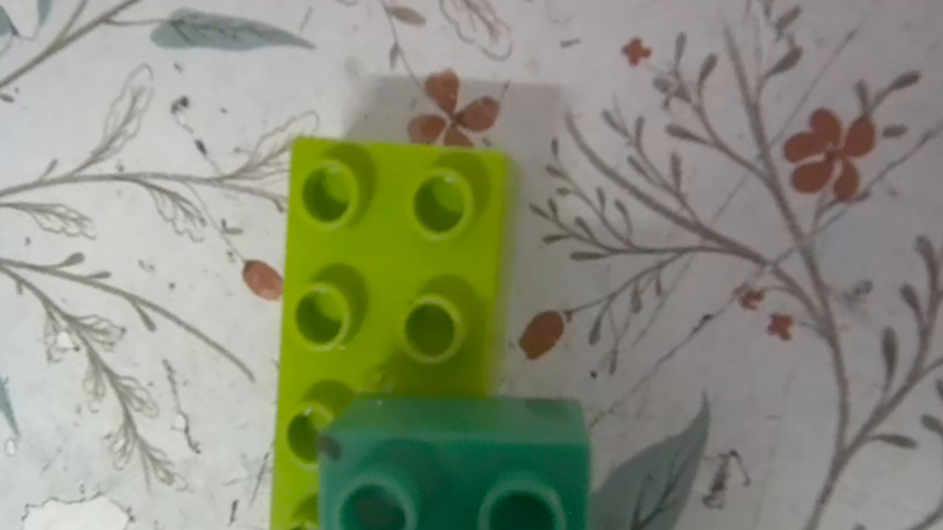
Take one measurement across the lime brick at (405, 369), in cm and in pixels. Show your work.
Physical span: about 3.3 cm
Opposite edges: (281, 362), (497, 375)
Span in pixels = sqrt((497 - 281)^2 + (375 - 362)^2) = 216 px
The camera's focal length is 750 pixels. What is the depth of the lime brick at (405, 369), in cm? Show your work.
Depth = focal length * physical span / span in pixels = 750 * 3.3 / 216 = 11.5 cm
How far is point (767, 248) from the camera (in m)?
0.116
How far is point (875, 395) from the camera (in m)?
0.115
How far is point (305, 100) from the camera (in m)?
0.129
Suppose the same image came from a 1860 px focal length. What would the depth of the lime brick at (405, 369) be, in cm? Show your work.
Depth = focal length * physical span / span in pixels = 1860 * 3.3 / 216 = 28.4 cm
